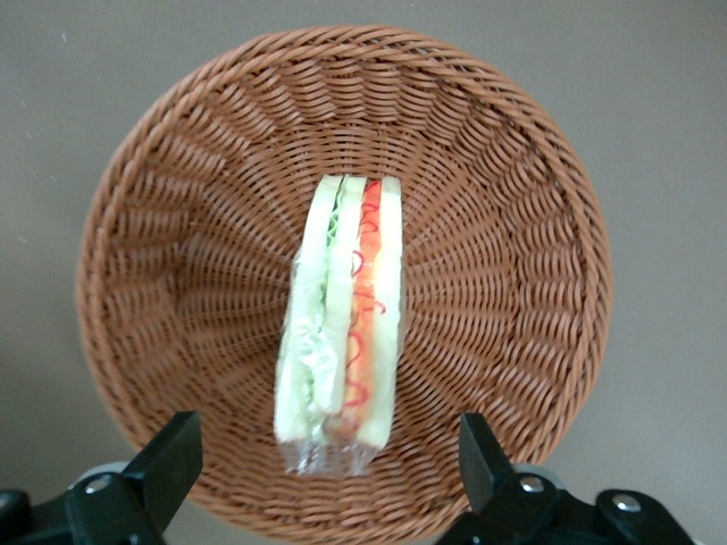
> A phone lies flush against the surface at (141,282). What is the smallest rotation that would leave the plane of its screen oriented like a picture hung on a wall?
Around 30 deg.
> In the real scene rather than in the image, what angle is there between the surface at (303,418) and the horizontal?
Around 31 deg.
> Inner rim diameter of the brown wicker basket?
Around 0.272 meters.
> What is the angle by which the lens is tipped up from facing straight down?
Around 8 deg.
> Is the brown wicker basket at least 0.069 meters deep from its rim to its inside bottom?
No.
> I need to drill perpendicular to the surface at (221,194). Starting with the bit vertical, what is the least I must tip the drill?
Around 2 deg.
